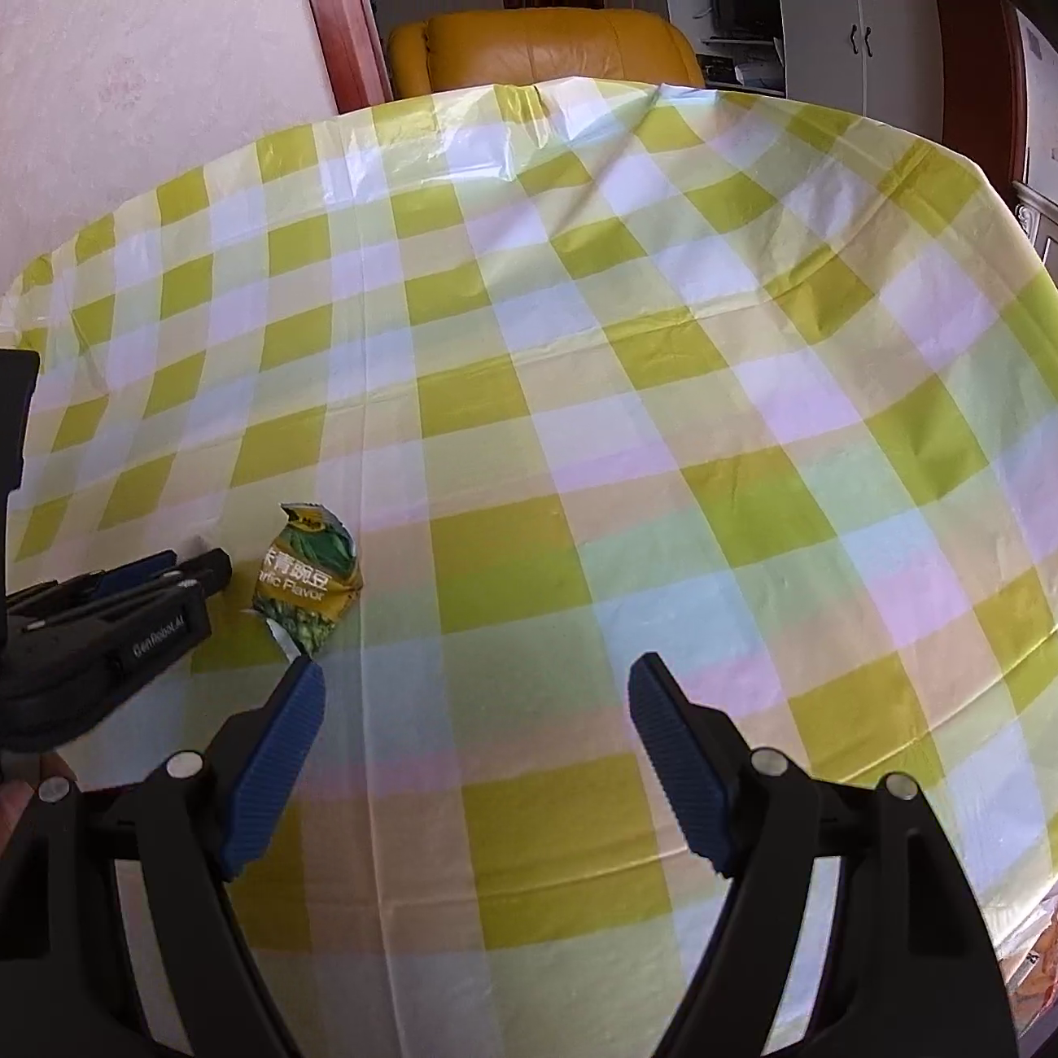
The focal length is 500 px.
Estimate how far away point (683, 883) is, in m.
0.114
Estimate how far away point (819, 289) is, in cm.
22.2
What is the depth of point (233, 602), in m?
0.205
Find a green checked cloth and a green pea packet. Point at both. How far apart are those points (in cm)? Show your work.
Green checked cloth: pixel (735, 387), depth ≈ 22.8 cm
Green pea packet: pixel (310, 578), depth ≈ 17.9 cm
Gap across the image ≈ 21.6 cm
Depth gap = 22.8 − 17.9 = 4.9 cm
Distance = √(gap across the image² + depth gap²) = √(21.6² + 4.9²) = 22.1 cm
